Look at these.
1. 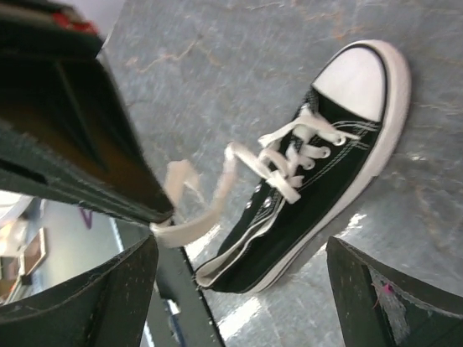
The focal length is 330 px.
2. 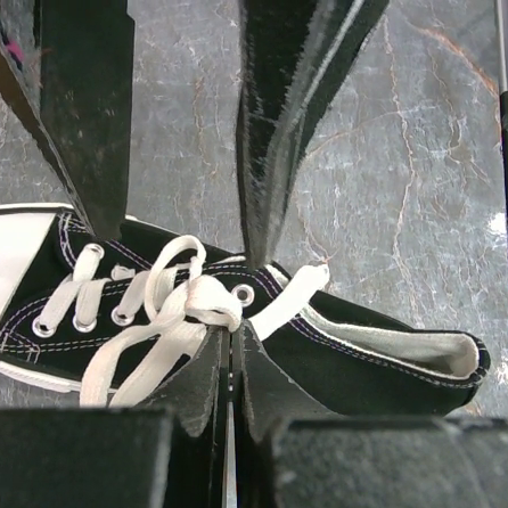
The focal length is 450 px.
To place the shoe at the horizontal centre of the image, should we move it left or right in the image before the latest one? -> left
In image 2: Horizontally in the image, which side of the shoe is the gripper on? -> right
